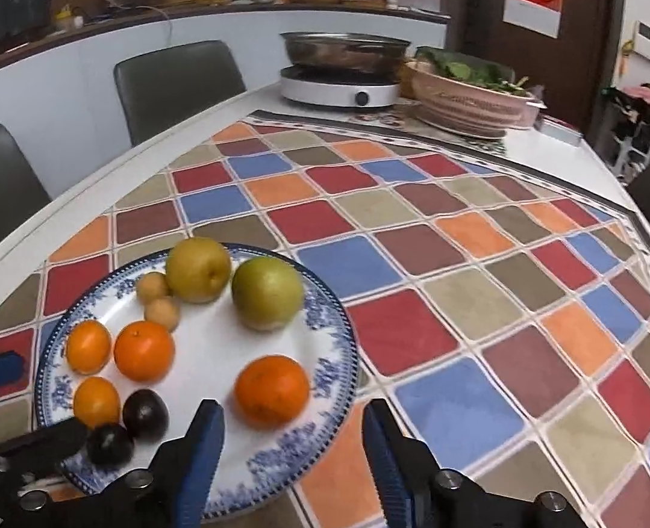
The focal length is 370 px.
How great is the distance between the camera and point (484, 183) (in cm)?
47.0

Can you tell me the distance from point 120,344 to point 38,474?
11.4cm

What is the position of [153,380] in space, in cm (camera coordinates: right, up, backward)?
(-10.5, -7.0, -20.3)

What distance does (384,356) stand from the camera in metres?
0.241

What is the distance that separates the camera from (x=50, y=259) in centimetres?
30.4

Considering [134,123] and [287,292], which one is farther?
[134,123]

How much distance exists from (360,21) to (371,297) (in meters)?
1.777

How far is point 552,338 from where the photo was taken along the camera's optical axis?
0.261 m

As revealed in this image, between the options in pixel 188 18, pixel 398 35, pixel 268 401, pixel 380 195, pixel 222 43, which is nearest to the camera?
pixel 268 401

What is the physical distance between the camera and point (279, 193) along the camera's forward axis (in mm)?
408

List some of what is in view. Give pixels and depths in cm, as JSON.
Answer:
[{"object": "large orange", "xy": [270, 391], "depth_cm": 17.9}, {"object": "plums", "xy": [131, 424], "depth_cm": 16.6}]

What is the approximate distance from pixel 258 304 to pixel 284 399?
0.068 metres

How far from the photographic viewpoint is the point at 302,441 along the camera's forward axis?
0.588 feet

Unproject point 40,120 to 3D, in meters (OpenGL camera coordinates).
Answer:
(-0.739, 0.417, -0.725)

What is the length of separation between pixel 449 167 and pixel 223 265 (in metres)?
0.378

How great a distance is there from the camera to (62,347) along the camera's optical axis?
8.38 inches

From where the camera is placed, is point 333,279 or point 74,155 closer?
point 333,279

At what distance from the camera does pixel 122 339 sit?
19.8 cm
